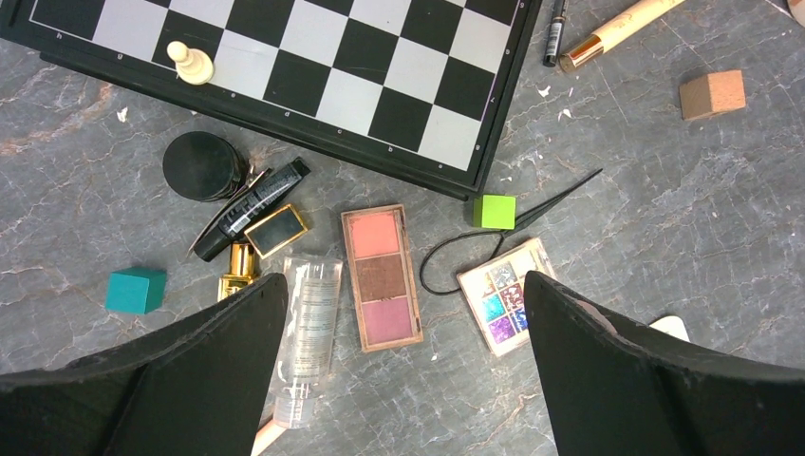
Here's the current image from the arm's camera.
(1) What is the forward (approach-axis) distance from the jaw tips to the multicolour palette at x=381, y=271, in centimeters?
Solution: 9.1 centimeters.
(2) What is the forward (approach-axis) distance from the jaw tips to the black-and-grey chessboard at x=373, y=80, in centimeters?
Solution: 16.9 centimeters.
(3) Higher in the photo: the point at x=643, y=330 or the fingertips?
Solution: The fingertips.
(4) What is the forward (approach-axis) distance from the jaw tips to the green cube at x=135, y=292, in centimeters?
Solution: 5.9 centimeters.
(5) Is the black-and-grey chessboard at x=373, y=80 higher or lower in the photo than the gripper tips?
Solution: Higher.
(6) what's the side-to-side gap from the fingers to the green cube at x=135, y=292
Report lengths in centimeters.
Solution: Left by 17.8 centimeters.
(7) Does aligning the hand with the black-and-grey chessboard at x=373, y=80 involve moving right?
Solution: No.
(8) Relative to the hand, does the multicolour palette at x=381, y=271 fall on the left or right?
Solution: Left.
